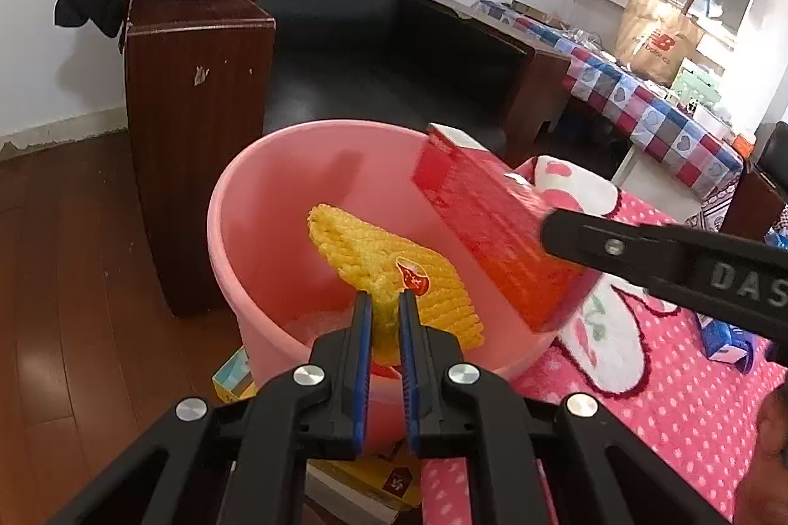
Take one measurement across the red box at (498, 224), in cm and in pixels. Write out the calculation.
True size ≈ 4.3 cm
Endpoints: (468, 249), (537, 193)
Size in pixels = √((537 - 468)² + (249 - 193)²) = 89 px
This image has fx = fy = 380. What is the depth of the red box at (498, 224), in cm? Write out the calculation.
Depth = focal length × true size / size in pixels = 380 × 4.3 / 89 = 18.4 cm
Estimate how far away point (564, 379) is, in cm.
18.5
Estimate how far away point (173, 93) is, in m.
0.378
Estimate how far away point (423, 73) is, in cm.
94.2
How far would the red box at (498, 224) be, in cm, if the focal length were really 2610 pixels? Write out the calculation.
Depth = focal length × true size / size in pixels = 2610 × 4.3 / 89 = 126.1 cm
